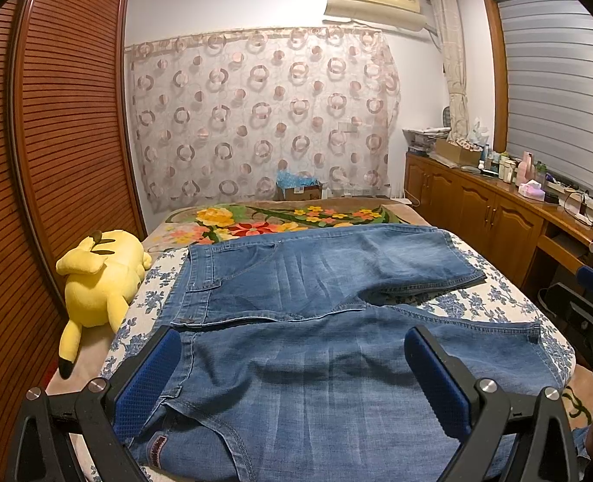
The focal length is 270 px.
<question>If you stretched a string from the surface at (371, 159) straight to the surface at (125, 197), how long would it be? Give it in centimetres. No need to be exact.</question>
<answer>roughly 185 centimeters</answer>
<question>Find the depth of the surface at (371, 159). Give it in centimetres. No need to be exact.</question>
<answer>roughly 212 centimeters</answer>
<question>Depth estimate for the surface at (72, 268), please. Give it in centimetres. No need to be exact.</question>
<answer>roughly 48 centimeters</answer>
<question>Is the surface at (170, 441) nearer to the point the photo was taken from than the surface at (125, 197)? True or false?</question>
<answer>true</answer>
<question>If you stretched a string from the surface at (91, 250) straight to the surface at (72, 268), how long would it be? Give it in centimetres. No need to be exact.</question>
<answer>roughly 15 centimeters</answer>
<question>As seen in the photo, which lies farther from the camera: the surface at (91, 250) or the surface at (216, 44)?</question>
<answer>the surface at (216, 44)</answer>
<question>Quick check: how far is the surface at (255, 152) from the surface at (216, 44)? Give it in centimetres. No need to be exact.</question>
<answer>roughly 96 centimeters</answer>
<question>Please tell me the depth of the surface at (255, 152) as seen from the camera. Give it in centimetres. No need to be exact.</question>
<answer>roughly 201 centimeters</answer>
